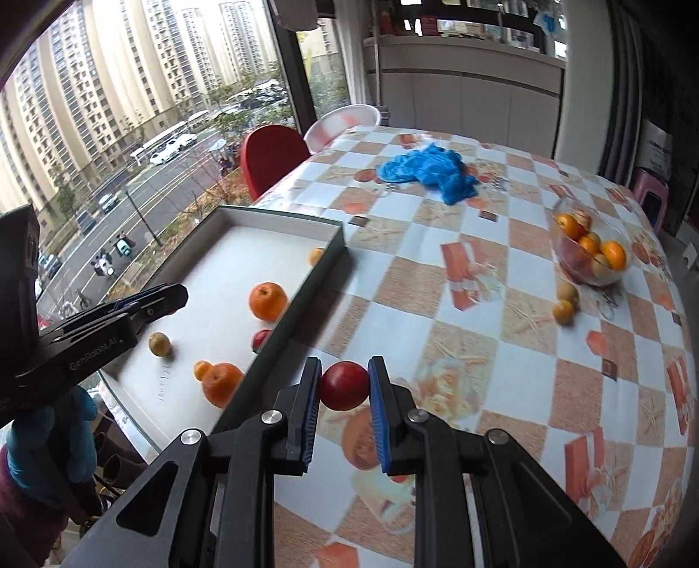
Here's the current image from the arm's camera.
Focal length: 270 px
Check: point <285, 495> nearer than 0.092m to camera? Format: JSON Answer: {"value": false}
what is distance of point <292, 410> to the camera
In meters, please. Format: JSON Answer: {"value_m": 0.081}
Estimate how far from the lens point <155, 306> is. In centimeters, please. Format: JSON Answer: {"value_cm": 15.1}
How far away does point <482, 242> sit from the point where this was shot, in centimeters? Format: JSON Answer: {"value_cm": 28.3}
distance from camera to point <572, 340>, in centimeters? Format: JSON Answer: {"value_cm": 18.8}
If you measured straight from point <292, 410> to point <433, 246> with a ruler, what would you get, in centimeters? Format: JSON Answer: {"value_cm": 25.9}
